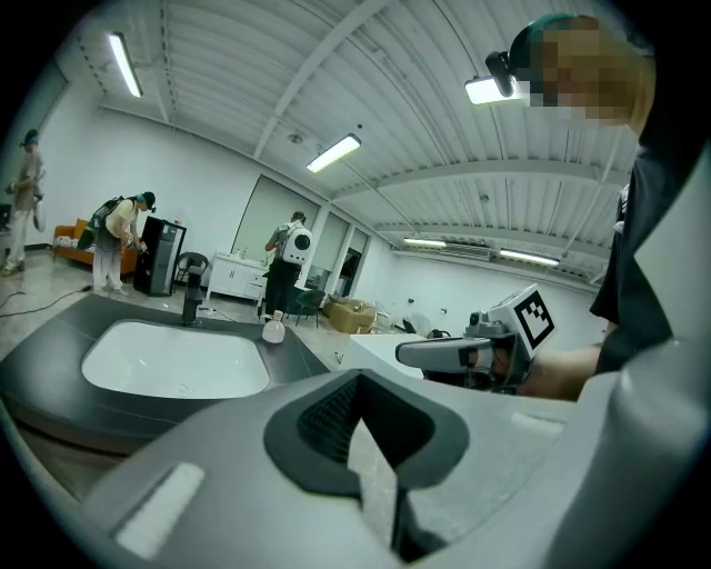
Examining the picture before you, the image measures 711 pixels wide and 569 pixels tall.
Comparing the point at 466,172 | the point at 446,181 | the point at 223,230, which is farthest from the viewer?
the point at 223,230

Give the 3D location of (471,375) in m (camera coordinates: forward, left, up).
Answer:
(0.155, -0.130, -0.101)

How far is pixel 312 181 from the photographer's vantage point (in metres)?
3.257

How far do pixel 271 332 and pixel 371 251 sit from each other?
4480 millimetres

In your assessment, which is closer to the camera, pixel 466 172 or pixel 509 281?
pixel 466 172

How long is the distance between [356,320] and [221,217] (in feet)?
10.833

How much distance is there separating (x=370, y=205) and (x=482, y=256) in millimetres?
2962

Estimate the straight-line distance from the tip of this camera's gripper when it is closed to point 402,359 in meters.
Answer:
0.081

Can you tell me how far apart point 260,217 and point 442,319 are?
4.895 m

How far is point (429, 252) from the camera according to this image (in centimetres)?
437.7

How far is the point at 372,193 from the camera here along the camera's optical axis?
3.158 m

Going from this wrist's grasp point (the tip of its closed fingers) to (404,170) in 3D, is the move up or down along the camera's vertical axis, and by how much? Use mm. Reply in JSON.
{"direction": "up", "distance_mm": 1833}

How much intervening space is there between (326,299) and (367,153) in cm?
321.1

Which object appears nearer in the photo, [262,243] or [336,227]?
[262,243]

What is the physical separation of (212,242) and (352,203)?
318.5cm

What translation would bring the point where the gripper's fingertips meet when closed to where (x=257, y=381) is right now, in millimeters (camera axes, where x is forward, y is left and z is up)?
(232, 252, -180)

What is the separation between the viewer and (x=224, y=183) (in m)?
2.351

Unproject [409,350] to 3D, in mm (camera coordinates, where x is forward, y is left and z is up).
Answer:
(172, -57, -70)

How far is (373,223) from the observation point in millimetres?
4622

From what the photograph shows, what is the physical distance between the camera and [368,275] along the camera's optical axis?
4822 mm

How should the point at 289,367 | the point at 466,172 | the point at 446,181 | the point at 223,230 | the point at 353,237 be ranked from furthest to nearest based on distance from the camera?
the point at 353,237 → the point at 223,230 → the point at 446,181 → the point at 466,172 → the point at 289,367

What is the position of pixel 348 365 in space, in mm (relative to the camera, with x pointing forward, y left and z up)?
(1425, 80, -711)

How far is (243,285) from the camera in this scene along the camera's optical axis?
8.633 ft

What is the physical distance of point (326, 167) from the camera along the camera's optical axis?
269.3 cm

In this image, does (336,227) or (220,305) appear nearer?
(220,305)

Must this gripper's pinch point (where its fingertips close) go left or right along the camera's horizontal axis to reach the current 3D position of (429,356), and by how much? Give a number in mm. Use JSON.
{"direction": "right", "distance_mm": 68}

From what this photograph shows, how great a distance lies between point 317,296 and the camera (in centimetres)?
306.9
